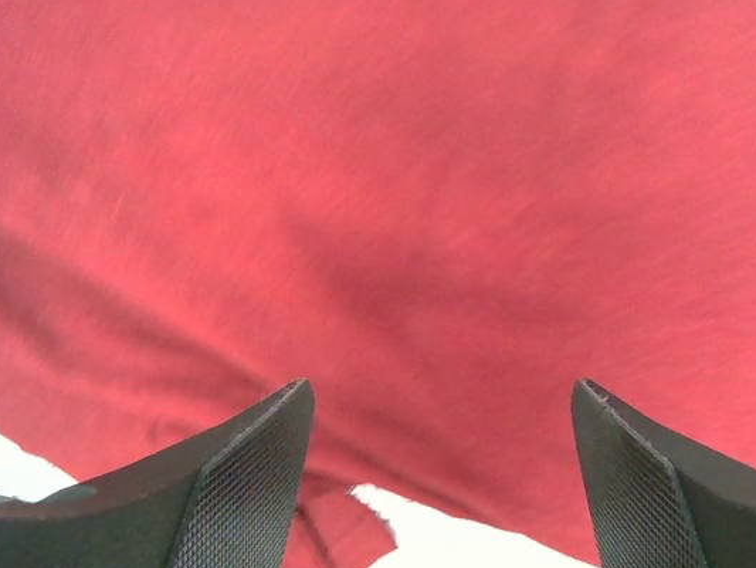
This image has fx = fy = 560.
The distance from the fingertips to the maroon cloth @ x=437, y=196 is 0.08m.
